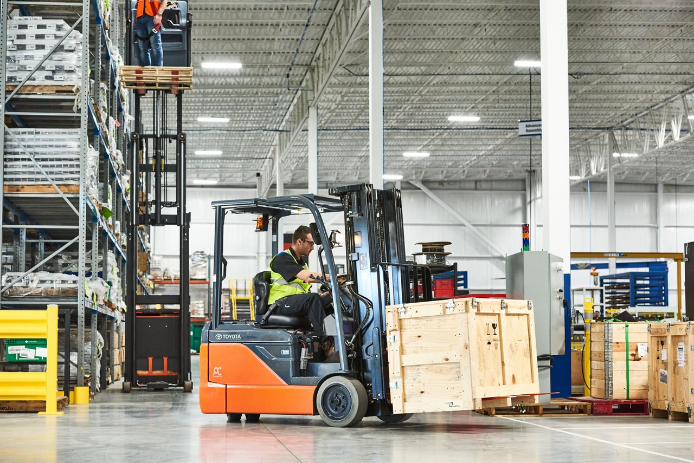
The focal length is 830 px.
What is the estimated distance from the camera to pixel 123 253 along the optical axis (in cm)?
1561

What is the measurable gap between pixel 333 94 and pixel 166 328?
15.8 metres

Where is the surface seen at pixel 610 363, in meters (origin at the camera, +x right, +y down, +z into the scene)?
(2.87, 1.44, 9.02)

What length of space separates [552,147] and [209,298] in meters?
25.0

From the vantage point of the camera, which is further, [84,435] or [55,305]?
[55,305]

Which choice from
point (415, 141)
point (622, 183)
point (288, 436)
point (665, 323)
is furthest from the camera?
point (622, 183)

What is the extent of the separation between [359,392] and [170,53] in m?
6.49

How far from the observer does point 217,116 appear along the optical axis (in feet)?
95.5

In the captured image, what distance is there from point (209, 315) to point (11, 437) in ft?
86.9

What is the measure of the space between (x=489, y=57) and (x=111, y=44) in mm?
11780

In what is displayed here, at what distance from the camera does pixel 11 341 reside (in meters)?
9.26

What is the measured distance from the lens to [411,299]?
7773mm

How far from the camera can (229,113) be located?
28859 millimetres

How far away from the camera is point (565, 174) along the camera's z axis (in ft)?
30.9

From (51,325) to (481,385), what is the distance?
4.88 meters

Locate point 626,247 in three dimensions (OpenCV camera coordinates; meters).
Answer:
(13.04, 0.76, 38.62)

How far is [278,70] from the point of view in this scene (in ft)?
79.4

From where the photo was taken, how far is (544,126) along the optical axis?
9586mm

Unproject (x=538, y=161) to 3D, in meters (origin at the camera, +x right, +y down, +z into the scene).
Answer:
(8.25, -3.04, 35.75)

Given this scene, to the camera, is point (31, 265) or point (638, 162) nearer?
point (31, 265)

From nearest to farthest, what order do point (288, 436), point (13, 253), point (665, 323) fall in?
point (288, 436) → point (665, 323) → point (13, 253)

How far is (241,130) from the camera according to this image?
31.0 metres

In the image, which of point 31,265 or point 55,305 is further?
point 31,265
